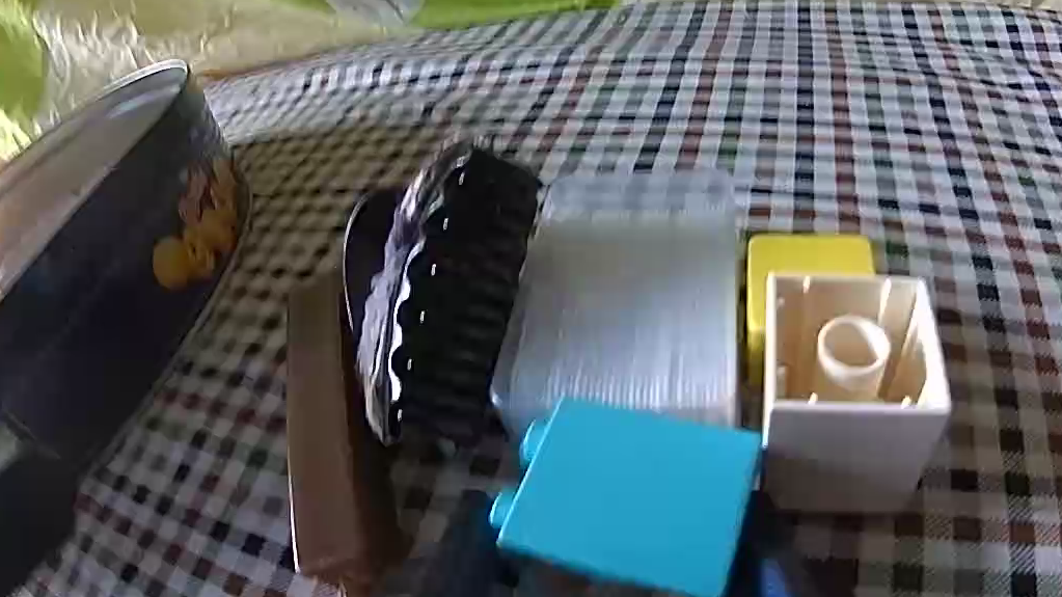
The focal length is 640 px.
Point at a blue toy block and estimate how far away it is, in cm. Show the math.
Position in the image: (628, 497)
Edge pixels: (521, 482), (738, 536)
Size in pixels = sqrt((738 - 521)^2 + (536 - 482)^2) = 224 px
Real size: about 3.8 cm
Distance from the camera = focal length * real size / size in pixels = 640 * 3.8 / 224 = 10.9 cm
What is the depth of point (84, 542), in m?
0.15
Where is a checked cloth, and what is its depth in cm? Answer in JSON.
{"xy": [1019, 160], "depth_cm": 19.6}
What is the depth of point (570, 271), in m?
0.16
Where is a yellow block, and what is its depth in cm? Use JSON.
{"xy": [771, 253], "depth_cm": 14.4}
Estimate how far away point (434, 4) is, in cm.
34.4
